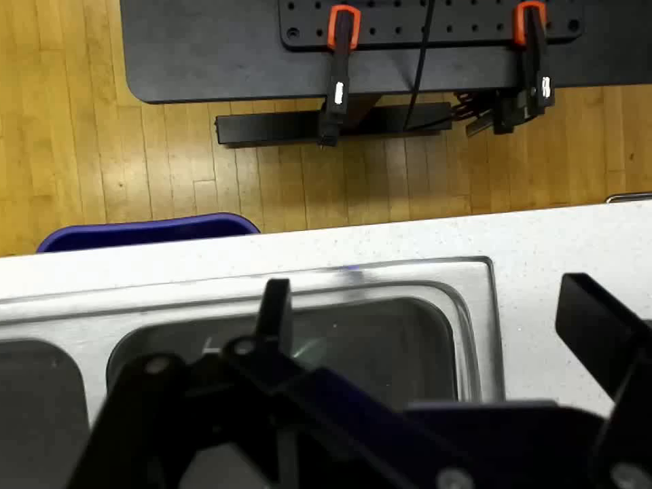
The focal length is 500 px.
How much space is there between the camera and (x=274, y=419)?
9.8 cm

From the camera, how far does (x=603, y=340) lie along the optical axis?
5.25 inches

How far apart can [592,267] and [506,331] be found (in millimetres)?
122

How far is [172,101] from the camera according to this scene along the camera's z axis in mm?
492

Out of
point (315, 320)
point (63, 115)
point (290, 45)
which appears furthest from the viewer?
point (63, 115)

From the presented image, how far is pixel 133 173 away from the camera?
1.307 metres

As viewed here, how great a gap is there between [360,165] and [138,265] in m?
0.952

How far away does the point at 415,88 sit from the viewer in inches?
20.63

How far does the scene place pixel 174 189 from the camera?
1319mm

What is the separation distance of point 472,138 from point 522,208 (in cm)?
25.0

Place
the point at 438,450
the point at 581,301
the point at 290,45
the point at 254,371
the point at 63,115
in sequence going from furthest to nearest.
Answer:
the point at 63,115 → the point at 290,45 → the point at 581,301 → the point at 254,371 → the point at 438,450

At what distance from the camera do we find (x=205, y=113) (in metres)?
1.315

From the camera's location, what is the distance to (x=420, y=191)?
139.0 cm

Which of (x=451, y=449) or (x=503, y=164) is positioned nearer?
(x=451, y=449)

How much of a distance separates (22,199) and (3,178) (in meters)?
0.069

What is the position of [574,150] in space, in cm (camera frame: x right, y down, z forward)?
(71.4, -27.1, 143.0)

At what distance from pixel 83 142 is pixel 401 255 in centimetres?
107.9

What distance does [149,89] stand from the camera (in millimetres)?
487

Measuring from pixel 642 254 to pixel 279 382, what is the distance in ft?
1.941

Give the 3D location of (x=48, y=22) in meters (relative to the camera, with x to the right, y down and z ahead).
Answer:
(-0.698, -0.560, 1.261)

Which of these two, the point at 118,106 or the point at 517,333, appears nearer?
the point at 517,333

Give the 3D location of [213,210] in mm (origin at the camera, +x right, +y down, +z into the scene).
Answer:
(-301, -90, 1336)

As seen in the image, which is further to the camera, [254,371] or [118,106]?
[118,106]
